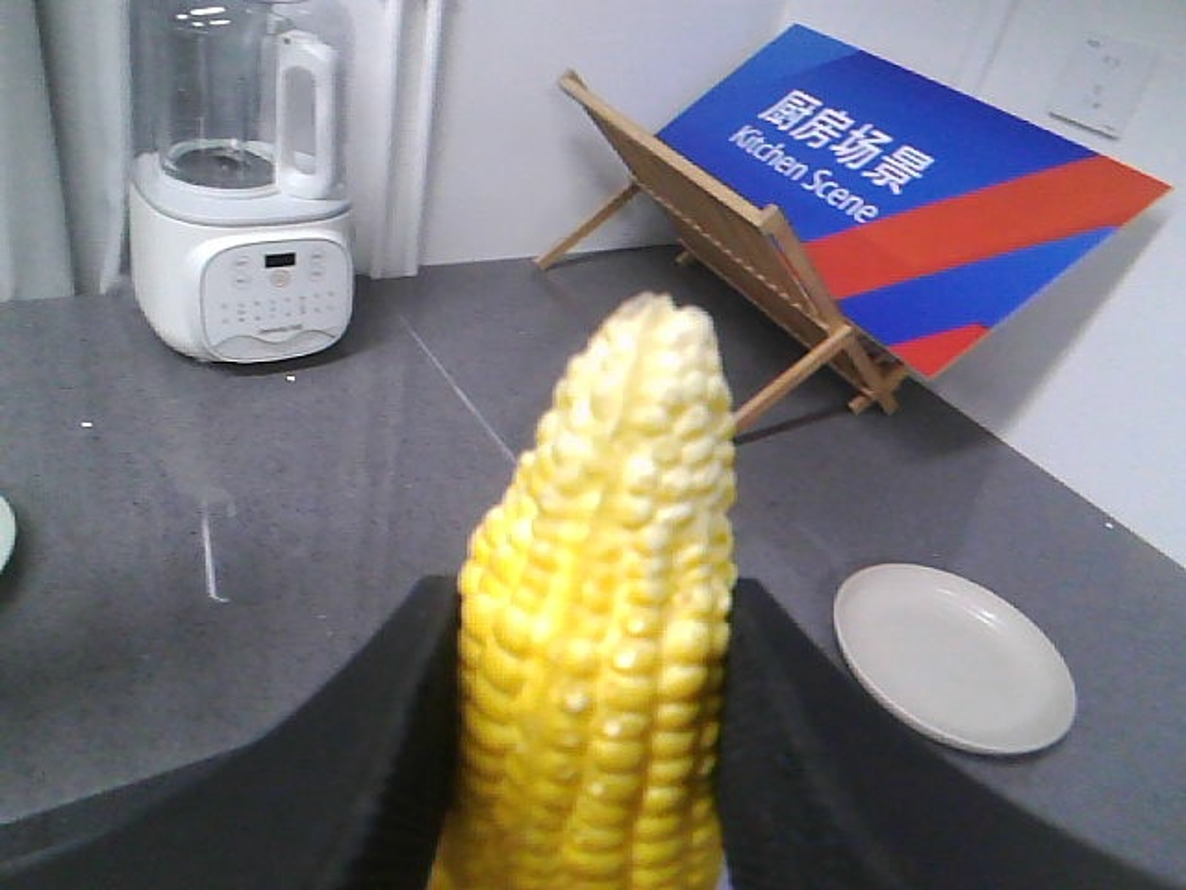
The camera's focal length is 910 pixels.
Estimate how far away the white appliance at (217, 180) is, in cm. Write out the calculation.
Physical size ≈ 19.4 cm
Opposite edges: (132, 180), (343, 180)
Size in the image = 343 − 132 = 211 px
Depth = focal length × physical size / size in the image = 910 × 19.4 / 211 = 83.7 cm
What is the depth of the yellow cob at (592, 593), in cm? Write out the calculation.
Physical size ≈ 3.3 cm
Opposite edges: (461, 588), (729, 600)
Size in the image = √((729 − 461)² + (600 − 588)²) = 268 px
Depth = focal length × physical size / size in the image = 910 × 3.3 / 268 = 11.2 cm
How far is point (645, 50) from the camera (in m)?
1.21
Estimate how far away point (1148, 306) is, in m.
0.95
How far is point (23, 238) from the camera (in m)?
0.95
